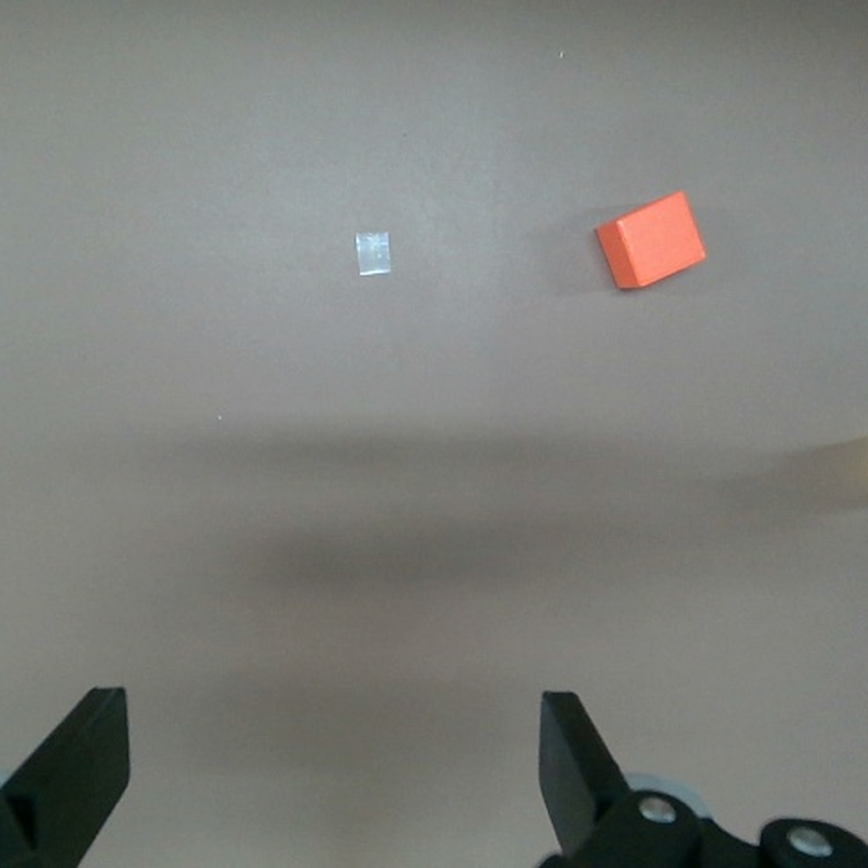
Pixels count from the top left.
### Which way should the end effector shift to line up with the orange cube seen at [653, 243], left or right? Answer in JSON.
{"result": "right"}

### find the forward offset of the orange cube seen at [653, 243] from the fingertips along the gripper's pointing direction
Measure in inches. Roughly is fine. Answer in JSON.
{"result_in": 13}

